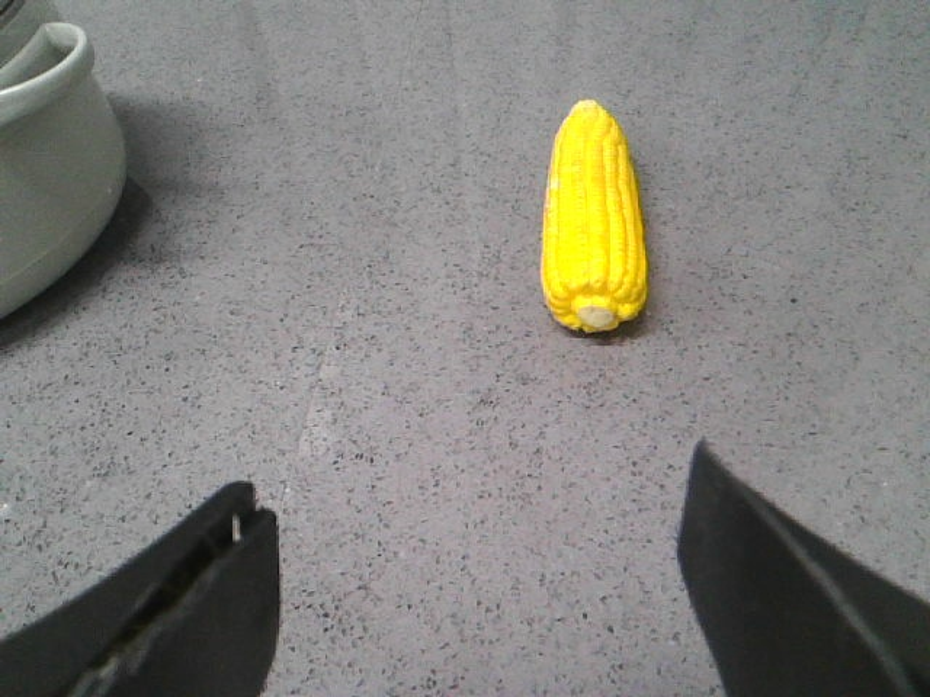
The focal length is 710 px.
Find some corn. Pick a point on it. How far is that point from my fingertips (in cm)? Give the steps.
Where the fingertips would meet: pixel (478, 527), depth ≈ 11.7 cm
Corn: pixel (592, 272), depth ≈ 33.3 cm
Forward = object depth − fingertip depth = 33.3 − 11.7 = 21.6 cm
Right of the fingertips ≈ 5.8 cm
Down from the fingertips ≈ -6.0 cm
Total distance = √(forward² + right² + down²) = √(21.6² + 5.8² + (-6.0)²) = 23.2 cm
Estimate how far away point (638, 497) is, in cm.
30.2
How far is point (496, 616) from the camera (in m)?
0.27
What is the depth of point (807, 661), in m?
0.08
